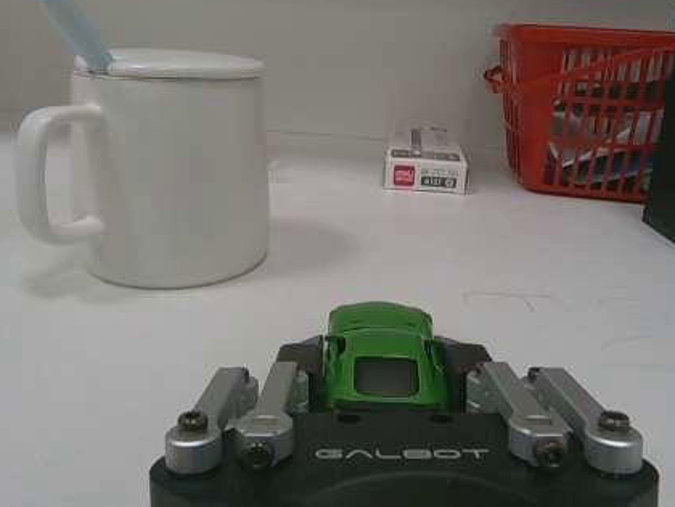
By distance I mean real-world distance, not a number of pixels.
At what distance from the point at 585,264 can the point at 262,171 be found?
0.556ft

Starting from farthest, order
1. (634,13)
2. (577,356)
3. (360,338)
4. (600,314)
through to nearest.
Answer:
(634,13)
(600,314)
(577,356)
(360,338)

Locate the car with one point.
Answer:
(381, 356)

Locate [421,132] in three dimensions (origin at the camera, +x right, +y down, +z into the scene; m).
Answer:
(0.072, -0.103, 0.531)

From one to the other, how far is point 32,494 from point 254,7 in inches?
20.77

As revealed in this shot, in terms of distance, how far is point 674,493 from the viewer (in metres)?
0.166

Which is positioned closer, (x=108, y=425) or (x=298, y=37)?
(x=108, y=425)

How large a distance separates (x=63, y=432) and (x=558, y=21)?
52.8 cm

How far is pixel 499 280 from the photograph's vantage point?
0.296m

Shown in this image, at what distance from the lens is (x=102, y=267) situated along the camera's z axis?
0.890ft

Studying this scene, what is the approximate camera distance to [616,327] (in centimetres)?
25.5

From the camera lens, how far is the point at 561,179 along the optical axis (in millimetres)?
441

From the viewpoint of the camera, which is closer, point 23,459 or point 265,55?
point 23,459

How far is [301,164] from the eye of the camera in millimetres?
503

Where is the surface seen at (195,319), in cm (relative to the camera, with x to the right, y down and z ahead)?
(-5.5, 2.5, 24.6)

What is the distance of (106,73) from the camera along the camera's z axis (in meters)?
0.244

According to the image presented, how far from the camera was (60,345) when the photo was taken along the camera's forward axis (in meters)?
0.224

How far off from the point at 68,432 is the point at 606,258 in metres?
0.267
